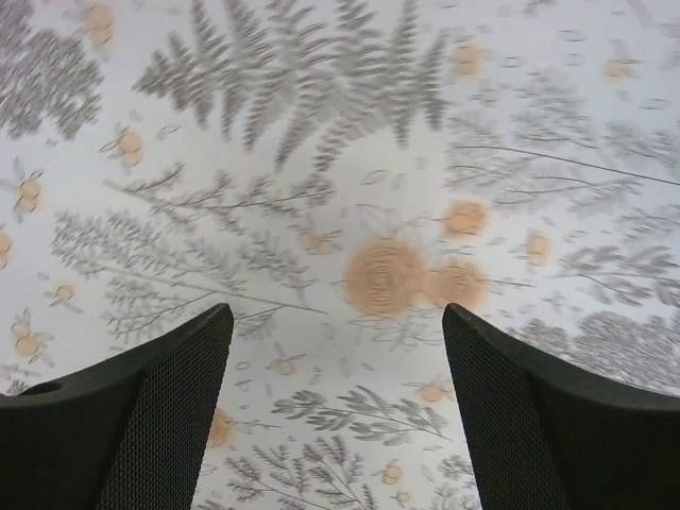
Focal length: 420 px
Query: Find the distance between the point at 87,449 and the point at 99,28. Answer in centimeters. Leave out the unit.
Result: 21
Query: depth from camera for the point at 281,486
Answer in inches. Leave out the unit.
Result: 10
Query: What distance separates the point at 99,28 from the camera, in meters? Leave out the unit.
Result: 0.20
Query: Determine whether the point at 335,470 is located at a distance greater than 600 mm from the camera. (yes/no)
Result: No.
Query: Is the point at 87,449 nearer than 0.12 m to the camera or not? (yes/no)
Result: Yes.
